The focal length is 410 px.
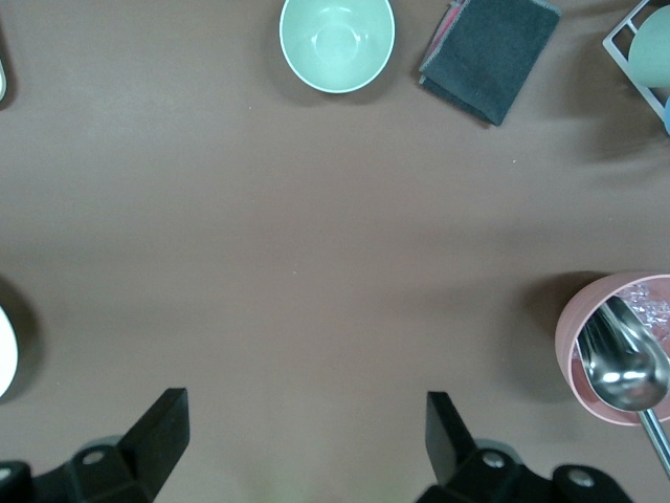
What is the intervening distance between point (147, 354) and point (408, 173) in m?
0.429

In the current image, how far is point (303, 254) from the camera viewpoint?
528 mm

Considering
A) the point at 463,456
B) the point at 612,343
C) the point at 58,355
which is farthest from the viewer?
the point at 58,355

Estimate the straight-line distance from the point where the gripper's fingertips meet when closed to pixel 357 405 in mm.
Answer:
449

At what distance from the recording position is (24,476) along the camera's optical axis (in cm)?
10.2

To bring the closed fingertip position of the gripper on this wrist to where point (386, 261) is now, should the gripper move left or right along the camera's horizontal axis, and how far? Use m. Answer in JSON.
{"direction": "right", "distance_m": 0.075}

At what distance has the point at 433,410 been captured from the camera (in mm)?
134

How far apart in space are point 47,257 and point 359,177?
1.366ft

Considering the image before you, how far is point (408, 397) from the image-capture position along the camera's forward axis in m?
0.581

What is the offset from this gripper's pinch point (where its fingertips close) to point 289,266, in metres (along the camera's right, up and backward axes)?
(-0.052, 0.042, -0.368)

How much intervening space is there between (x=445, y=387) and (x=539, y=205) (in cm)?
28.0

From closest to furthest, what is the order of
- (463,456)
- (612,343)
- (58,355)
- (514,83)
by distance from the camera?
(463,456) < (514,83) < (612,343) < (58,355)

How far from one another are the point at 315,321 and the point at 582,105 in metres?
0.433

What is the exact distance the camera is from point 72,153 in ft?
1.613

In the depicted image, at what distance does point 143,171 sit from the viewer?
1.636 ft

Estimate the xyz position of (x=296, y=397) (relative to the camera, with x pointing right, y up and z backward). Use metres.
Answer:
(-0.058, -0.206, -0.577)

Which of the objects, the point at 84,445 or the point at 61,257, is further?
the point at 84,445

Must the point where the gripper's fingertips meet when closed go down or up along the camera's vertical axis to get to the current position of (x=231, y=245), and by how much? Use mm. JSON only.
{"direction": "up", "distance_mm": 69}

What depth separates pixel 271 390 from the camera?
573 mm

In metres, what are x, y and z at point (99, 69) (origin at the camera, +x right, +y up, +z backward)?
(-0.279, 0.215, -0.470)

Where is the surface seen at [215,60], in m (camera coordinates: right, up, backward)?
(-0.144, 0.226, -0.471)

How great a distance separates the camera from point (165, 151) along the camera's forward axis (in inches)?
19.43

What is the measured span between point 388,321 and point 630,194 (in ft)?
1.161

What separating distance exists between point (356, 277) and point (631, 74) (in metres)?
0.414

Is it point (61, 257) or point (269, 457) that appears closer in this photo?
point (61, 257)

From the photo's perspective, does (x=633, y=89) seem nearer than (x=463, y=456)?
No

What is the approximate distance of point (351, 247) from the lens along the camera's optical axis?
52.7cm
